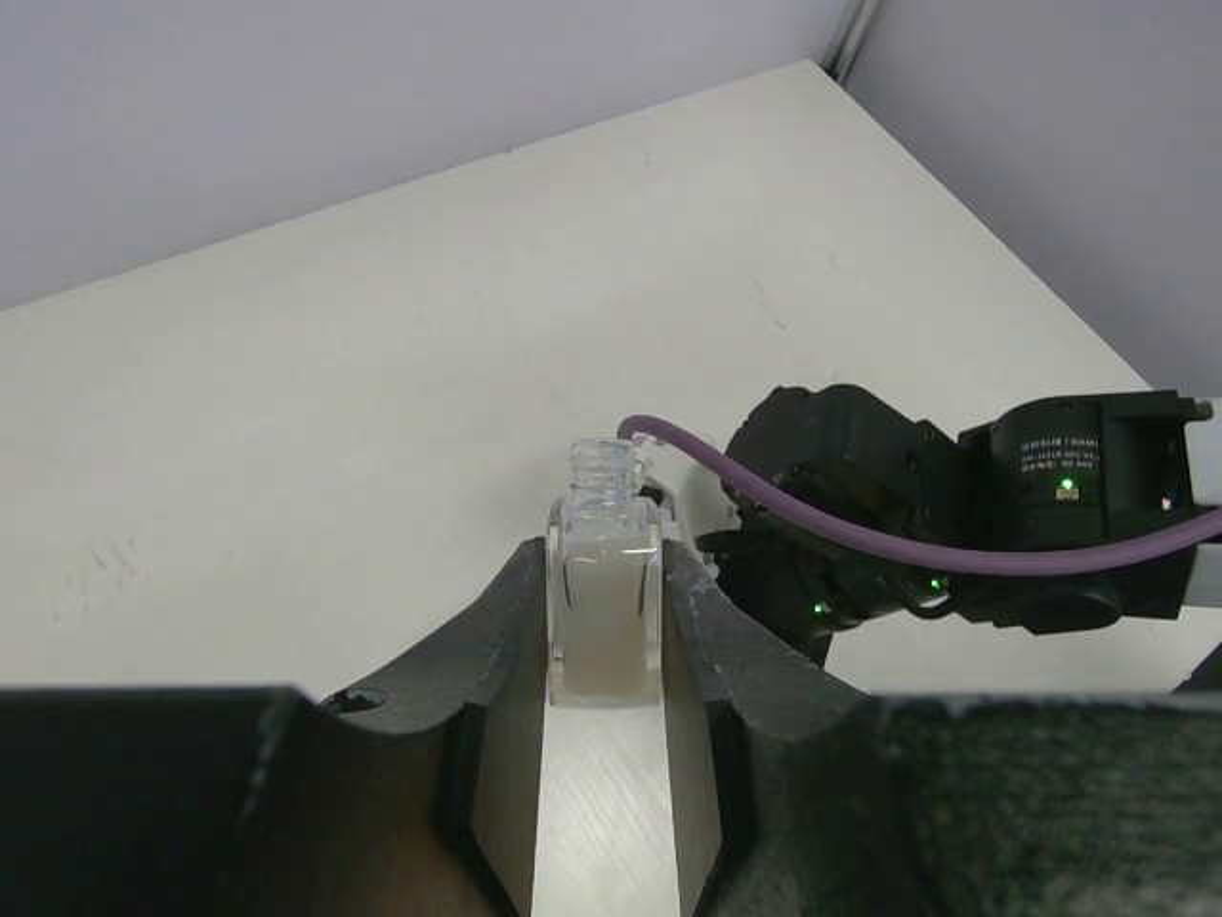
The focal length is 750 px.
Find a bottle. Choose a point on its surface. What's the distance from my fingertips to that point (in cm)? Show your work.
Where the fingertips would meet: pixel (606, 556), depth ≈ 14.9 cm
Bottle: pixel (604, 530), depth ≈ 12.9 cm
Ahead = object depth − fingertip depth = 12.9 − 14.9 = -2.0 cm
Right of the fingertips ≈ 0.0 cm
Down from the fingertips ≈ -0.7 cm
Straight-line distance = √(ahead² + right² + down²) = √((-2.0)² + 0.0² + (-0.7)²) = 2.1 cm
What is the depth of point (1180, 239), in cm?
67.7
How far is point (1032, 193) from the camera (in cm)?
76.9
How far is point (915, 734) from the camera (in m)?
0.036
